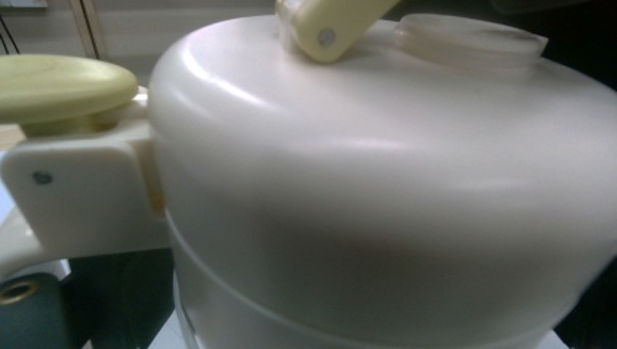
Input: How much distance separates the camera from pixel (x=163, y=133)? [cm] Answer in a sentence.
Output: Pixel (x=163, y=133) sits about 3.7 cm away.
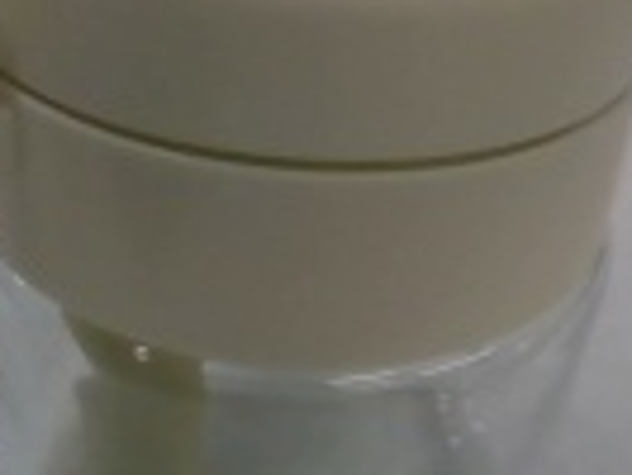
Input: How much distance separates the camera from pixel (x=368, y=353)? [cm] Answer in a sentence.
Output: Pixel (x=368, y=353) sits about 11.1 cm away.
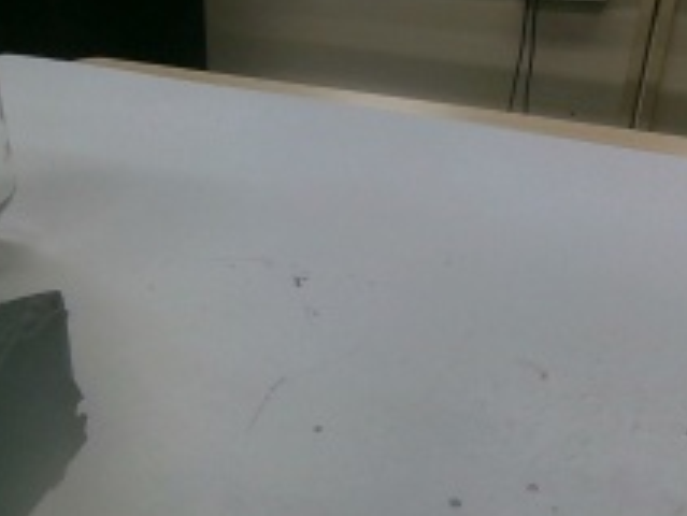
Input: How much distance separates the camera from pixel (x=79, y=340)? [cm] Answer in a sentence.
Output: Pixel (x=79, y=340) sits about 24.9 cm away.
